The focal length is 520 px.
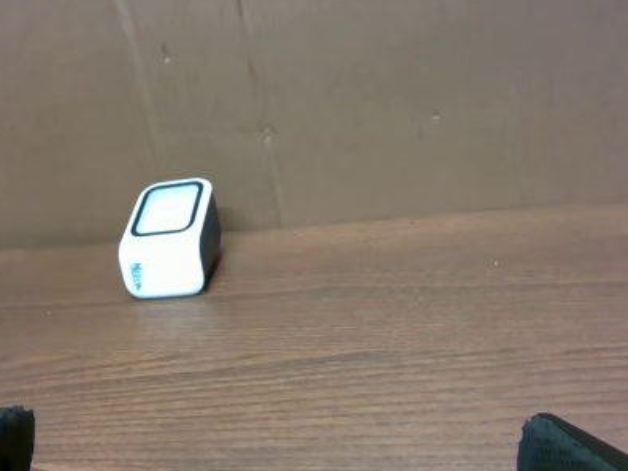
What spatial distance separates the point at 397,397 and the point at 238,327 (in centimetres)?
16.6

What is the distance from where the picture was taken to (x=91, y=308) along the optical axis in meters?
0.534

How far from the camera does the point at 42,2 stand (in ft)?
1.929

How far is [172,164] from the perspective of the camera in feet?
2.137

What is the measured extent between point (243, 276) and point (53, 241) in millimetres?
369

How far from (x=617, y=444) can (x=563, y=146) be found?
0.359 meters

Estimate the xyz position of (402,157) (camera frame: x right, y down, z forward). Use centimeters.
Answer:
(10.0, -8.9, 60.3)

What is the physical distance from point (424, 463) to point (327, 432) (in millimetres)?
64

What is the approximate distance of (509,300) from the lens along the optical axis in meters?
0.441

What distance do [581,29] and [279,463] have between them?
0.488 metres

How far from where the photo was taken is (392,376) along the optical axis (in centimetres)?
37.6

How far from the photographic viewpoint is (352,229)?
620mm

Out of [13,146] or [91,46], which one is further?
[13,146]

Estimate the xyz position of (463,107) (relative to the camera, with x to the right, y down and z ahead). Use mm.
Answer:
(160, -138, 570)

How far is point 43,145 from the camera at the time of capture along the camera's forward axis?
67.1 cm

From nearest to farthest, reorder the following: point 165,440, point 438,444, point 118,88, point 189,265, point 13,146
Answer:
1. point 438,444
2. point 165,440
3. point 189,265
4. point 118,88
5. point 13,146

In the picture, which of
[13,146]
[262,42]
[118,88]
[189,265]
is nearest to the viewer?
[189,265]

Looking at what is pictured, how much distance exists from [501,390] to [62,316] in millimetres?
430

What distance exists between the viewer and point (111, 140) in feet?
2.136

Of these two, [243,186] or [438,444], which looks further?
[243,186]

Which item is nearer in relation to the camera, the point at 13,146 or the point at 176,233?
the point at 176,233

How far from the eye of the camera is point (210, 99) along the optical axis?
1.992 ft

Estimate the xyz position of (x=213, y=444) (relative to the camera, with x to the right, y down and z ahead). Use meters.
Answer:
(-0.068, 0.140, 0.336)
